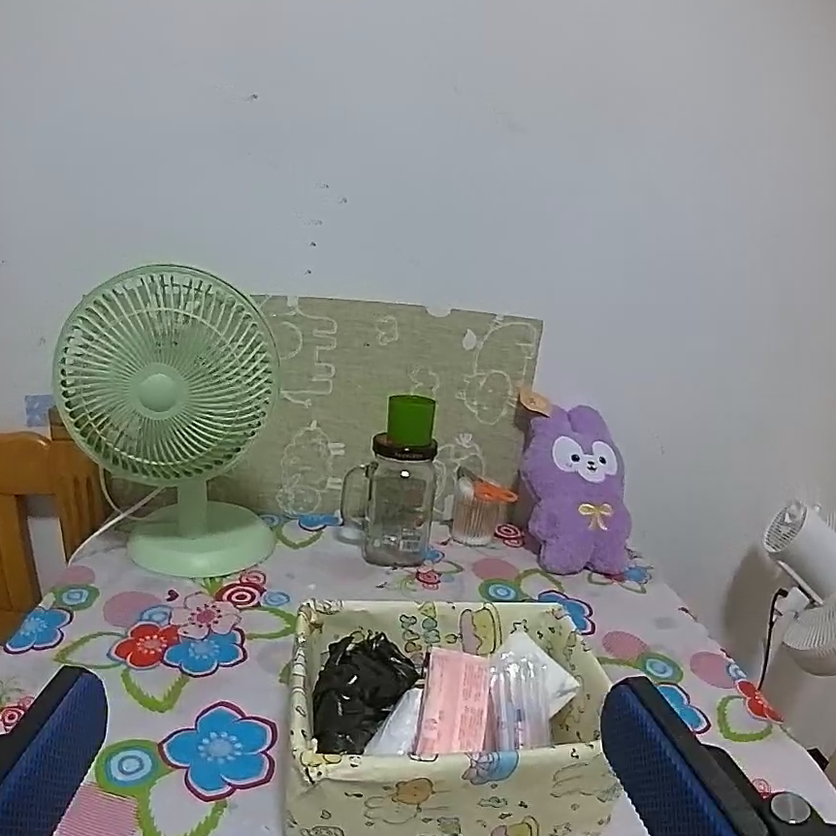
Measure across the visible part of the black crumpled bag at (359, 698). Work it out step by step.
Actual span ≈ 5.2 cm
Edge pixels: (322, 667), (386, 720)
Span in the image = sqrt((386 - 322)^2 + (720 - 667)^2) = 83 px
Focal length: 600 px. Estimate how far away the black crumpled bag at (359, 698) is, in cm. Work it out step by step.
Depth = focal length * actual span / span in the image = 600 * 5.2 / 83 = 37.6 cm
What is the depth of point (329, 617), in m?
0.410
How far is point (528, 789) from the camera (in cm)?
28.7
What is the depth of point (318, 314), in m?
0.712
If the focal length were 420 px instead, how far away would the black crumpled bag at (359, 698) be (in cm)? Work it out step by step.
Depth = focal length * actual span / span in the image = 420 * 5.2 / 83 = 26.3 cm
